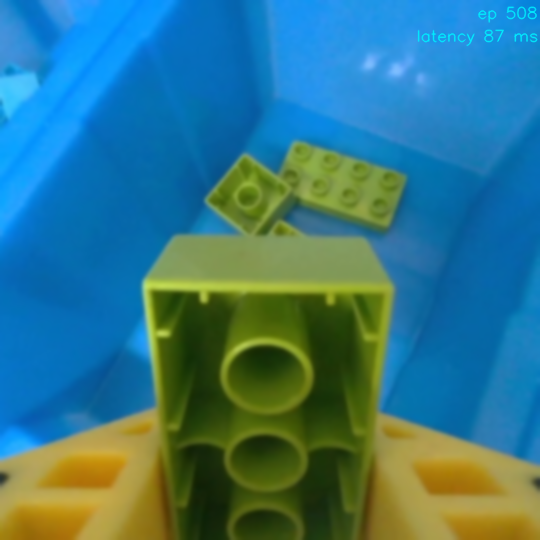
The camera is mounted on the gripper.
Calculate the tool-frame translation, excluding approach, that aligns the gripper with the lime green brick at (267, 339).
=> left: 0.000 meters; up: 0.034 meters
